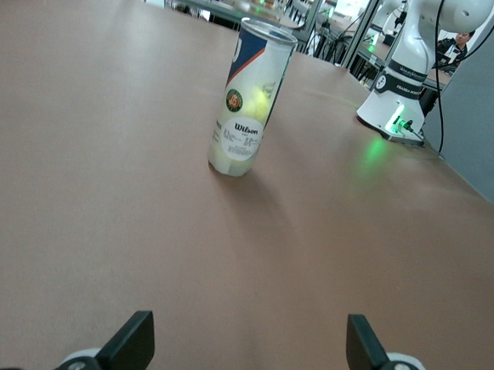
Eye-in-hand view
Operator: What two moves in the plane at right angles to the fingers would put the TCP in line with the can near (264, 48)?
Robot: 0.0 in right, 9.2 in up
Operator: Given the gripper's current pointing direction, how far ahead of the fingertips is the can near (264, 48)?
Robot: 10.1 in
